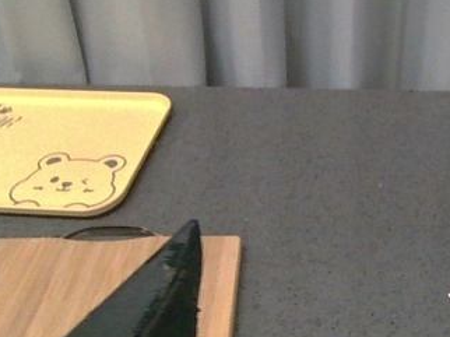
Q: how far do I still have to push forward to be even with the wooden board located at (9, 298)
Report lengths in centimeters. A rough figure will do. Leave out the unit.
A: 22
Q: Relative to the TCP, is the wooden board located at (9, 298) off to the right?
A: no
